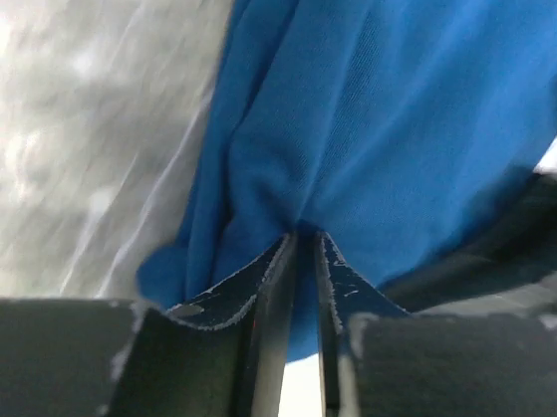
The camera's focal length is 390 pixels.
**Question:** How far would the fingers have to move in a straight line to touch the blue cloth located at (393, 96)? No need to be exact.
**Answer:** Around 64 mm to the blue cloth.

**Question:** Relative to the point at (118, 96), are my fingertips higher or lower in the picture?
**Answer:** The fingertips are lower in the picture.

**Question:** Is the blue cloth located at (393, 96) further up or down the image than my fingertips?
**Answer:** In the image, the blue cloth located at (393, 96) appears further up.

